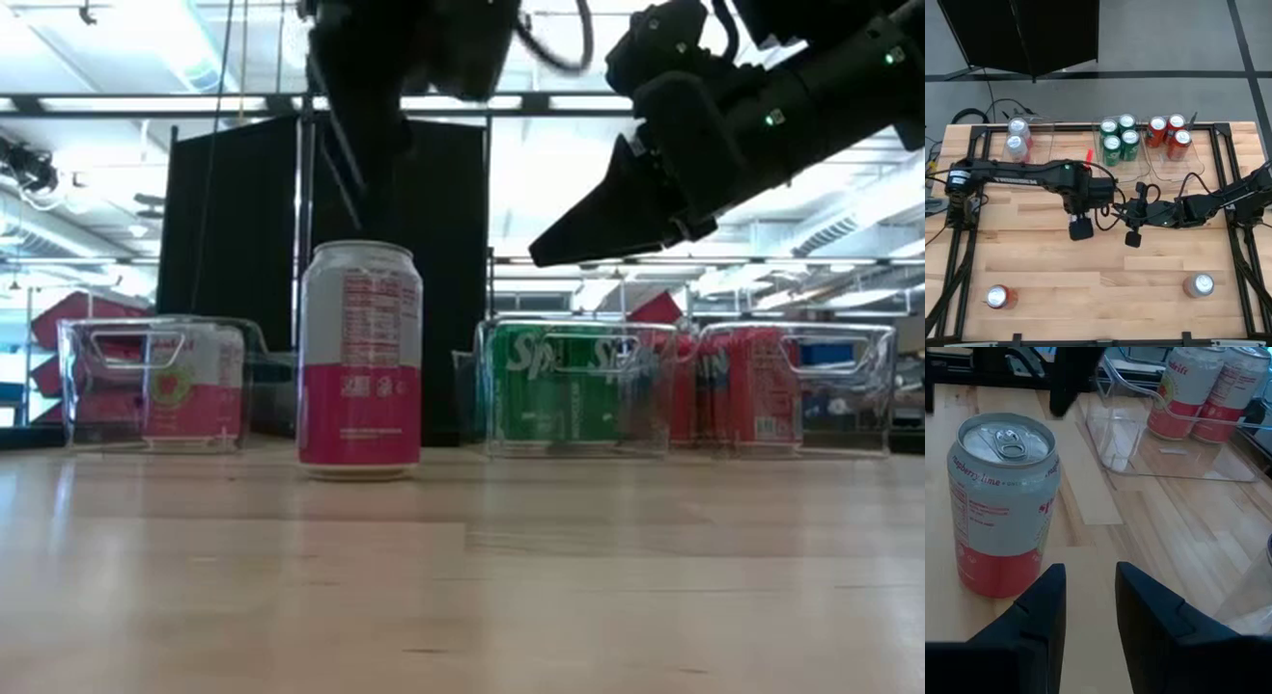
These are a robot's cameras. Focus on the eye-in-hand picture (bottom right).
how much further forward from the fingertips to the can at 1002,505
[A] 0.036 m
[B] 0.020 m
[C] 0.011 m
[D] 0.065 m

D

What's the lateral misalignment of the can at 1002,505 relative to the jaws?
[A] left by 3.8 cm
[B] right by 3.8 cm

A

